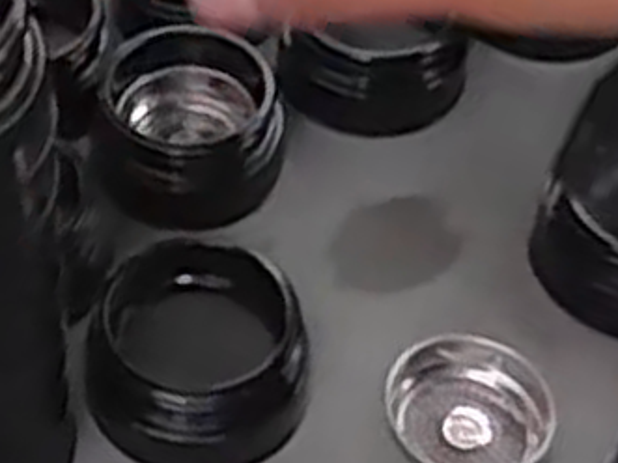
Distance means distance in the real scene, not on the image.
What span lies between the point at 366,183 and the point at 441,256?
0.042m

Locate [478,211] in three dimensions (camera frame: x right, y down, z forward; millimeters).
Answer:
(53, -7, 466)

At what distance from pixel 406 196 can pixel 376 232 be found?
0.77 inches

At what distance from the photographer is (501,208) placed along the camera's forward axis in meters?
0.465

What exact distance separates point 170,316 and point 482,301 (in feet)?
0.304

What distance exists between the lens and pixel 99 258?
452 millimetres

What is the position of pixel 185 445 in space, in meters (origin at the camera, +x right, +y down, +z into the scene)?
(-0.034, 0.059, 0.395)

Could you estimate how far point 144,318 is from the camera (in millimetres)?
422

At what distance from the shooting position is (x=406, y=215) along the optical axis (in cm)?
47.3

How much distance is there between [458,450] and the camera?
1.377ft

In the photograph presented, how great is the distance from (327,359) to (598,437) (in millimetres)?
78

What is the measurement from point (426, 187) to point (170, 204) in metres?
0.085

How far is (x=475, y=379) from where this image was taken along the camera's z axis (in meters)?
0.421

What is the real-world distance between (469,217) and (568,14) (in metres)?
0.174

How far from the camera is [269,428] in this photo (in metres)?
0.412

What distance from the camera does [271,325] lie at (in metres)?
0.427

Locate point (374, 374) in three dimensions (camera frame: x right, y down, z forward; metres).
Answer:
(0.018, 0.041, 0.426)

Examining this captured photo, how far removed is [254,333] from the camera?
426 millimetres
